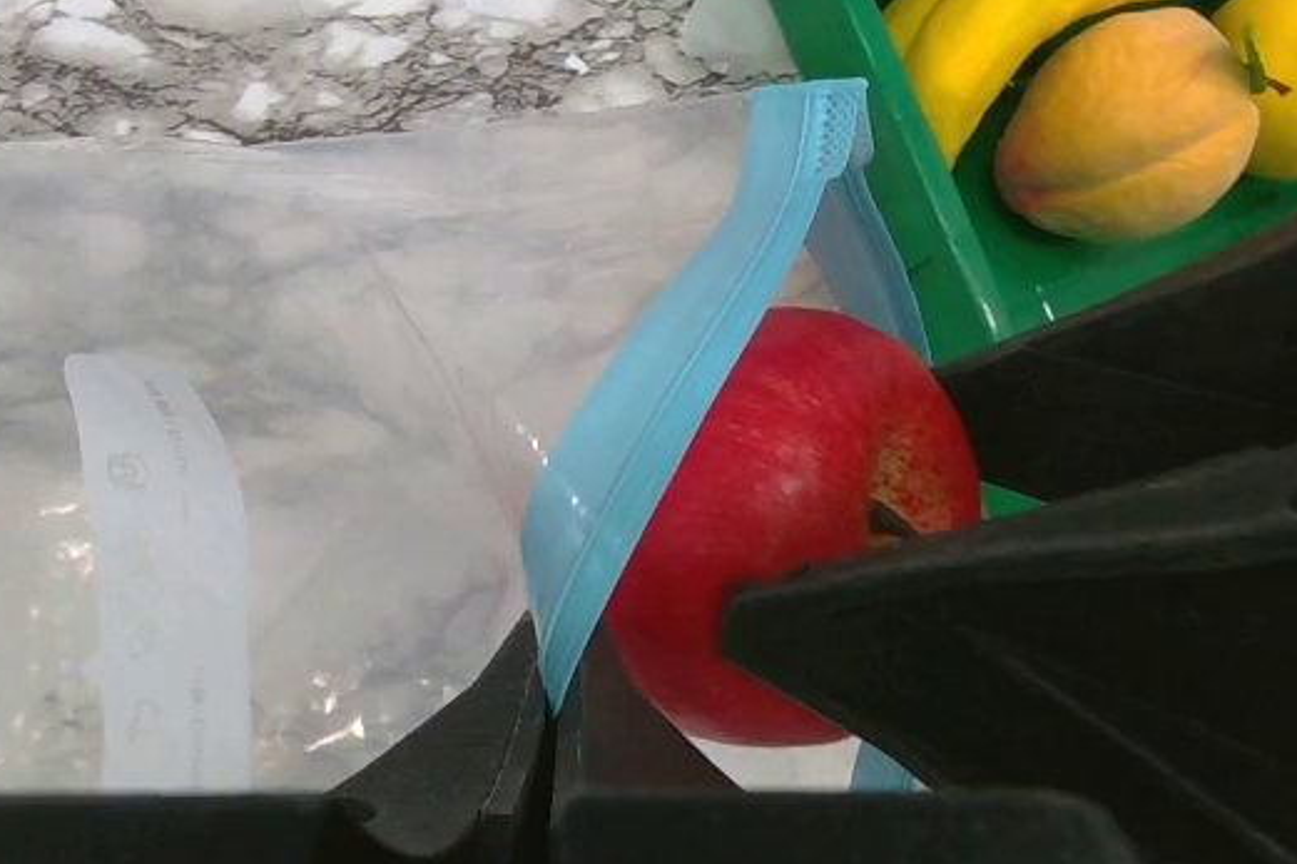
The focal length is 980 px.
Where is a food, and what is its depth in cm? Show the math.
Position in the image: (1136, 123)
Edge pixels: (1053, 57), (1206, 210)
Size in the image = √((1206 − 1053)² + (210 − 57)²) = 216 px
Actual size ≈ 7.5 cm
Distance from the camera = focal length × actual size ÷ size in the image = 980 × 7.5 ÷ 216 = 34.0 cm
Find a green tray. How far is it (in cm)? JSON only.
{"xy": [977, 252], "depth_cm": 30.9}
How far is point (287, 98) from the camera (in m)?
0.331
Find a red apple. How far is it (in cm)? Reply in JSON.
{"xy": [832, 422], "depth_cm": 15.0}
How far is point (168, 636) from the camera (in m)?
0.308
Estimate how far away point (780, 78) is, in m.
0.369
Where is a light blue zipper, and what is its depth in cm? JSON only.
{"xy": [571, 558], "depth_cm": 11.6}
